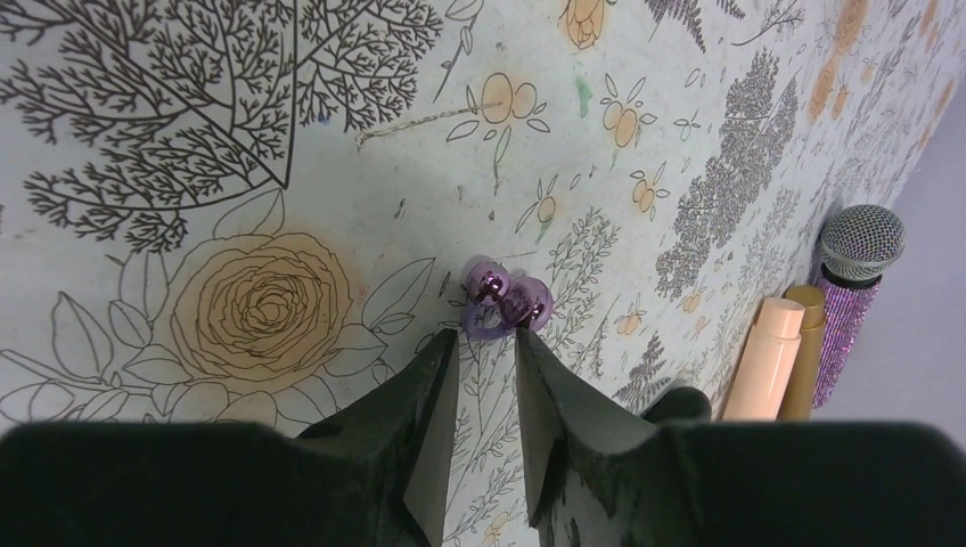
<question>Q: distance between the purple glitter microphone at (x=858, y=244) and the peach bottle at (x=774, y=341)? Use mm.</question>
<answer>100 millimetres</answer>
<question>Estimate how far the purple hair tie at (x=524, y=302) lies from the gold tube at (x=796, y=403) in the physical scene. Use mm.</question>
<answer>380 millimetres</answer>
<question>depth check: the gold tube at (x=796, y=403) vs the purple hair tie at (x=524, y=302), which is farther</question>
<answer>the gold tube</answer>
